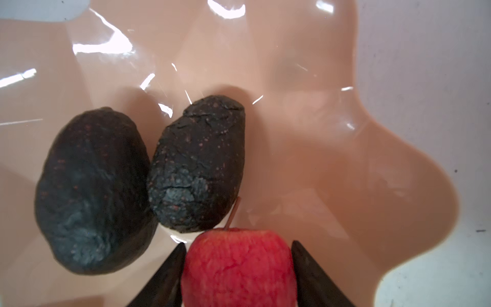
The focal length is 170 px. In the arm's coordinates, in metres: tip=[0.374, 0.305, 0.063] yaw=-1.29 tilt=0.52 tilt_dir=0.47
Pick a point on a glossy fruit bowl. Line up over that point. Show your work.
Glossy fruit bowl: at (151, 61)
Going straight down, the gripper lands at: (235, 250)
Offset right in the image ~ -0.057 m
Offset up in the image ~ 0.107 m
Image right, in the arm's axes = (cos(yaw), sin(yaw)) = (cos(-1.29), sin(-1.29)) = (0.277, -0.961)
Image up, in the arm's axes = (-sin(yaw), cos(yaw)) = (0.961, 0.277)
Move = offset right * image right + offset up * image up = -0.057 * (0.277, -0.961) + 0.107 * (0.961, 0.277) = (0.087, 0.084) m
Target = tip + move = (0.374, 0.305) + (0.087, 0.084) = (0.461, 0.389) m
Length of the move = sqrt(0.087**2 + 0.084**2) = 0.121 m
Lined up to begin with (within 0.02 m)? 0.121 >= 0.02, so no
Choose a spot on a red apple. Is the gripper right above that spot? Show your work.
Red apple: at (239, 271)
Going straight down, the gripper lands at: (235, 250)
Offset right in the image ~ 0.004 m
Offset up in the image ~ 0.004 m
Image right, in the arm's axes = (cos(yaw), sin(yaw)) = (cos(-1.29), sin(-1.29)) = (0.277, -0.961)
Image up, in the arm's axes = (-sin(yaw), cos(yaw)) = (0.961, 0.277)
Move = offset right * image right + offset up * image up = 0.004 * (0.277, -0.961) + 0.004 * (0.961, 0.277) = (0.005, -0.003) m
Target = tip + move = (0.374, 0.305) + (0.005, -0.003) = (0.379, 0.302) m
Length of the move = sqrt(0.005**2 + (-0.003)**2) = 0.006 m
Lined up (within 0.02 m)? 0.006 < 0.02, so yes
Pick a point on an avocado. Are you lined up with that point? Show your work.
Avocado: at (96, 220)
Going straight down, the gripper lands at: (235, 250)
Offset right in the image ~ -0.074 m
Offset up in the image ~ 0.016 m
Image right, in the arm's axes = (cos(yaw), sin(yaw)) = (cos(-1.29), sin(-1.29)) = (0.277, -0.961)
Image up, in the arm's axes = (-sin(yaw), cos(yaw)) = (0.961, 0.277)
Move = offset right * image right + offset up * image up = -0.074 * (0.277, -0.961) + 0.016 * (0.961, 0.277) = (-0.005, 0.076) m
Target = tip + move = (0.374, 0.305) + (-0.005, 0.076) = (0.369, 0.381) m
Length of the move = sqrt((-0.005)**2 + 0.076**2) = 0.076 m
Lined up (within 0.02 m)? 0.076 >= 0.02, so no
